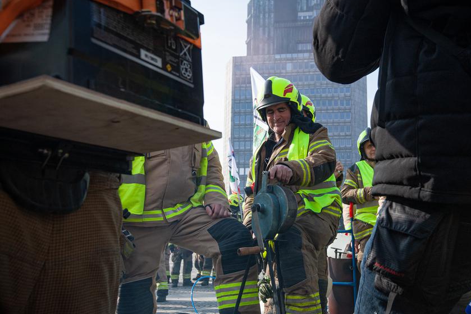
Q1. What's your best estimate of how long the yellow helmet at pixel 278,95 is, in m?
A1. ~0.29 m

